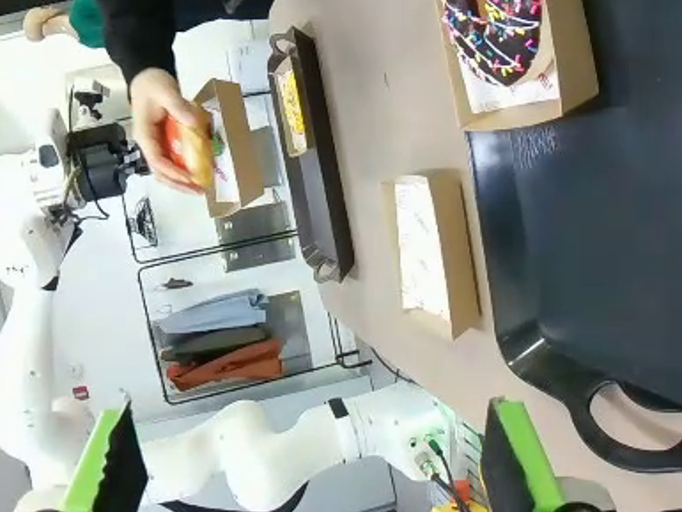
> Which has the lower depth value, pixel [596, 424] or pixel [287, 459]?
pixel [596, 424]
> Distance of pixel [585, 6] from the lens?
12.3 inches
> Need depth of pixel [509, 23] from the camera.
13.0 inches
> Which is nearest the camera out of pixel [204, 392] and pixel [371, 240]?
pixel [371, 240]
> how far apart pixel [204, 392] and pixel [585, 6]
176.3 inches
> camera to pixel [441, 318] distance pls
22.6 inches
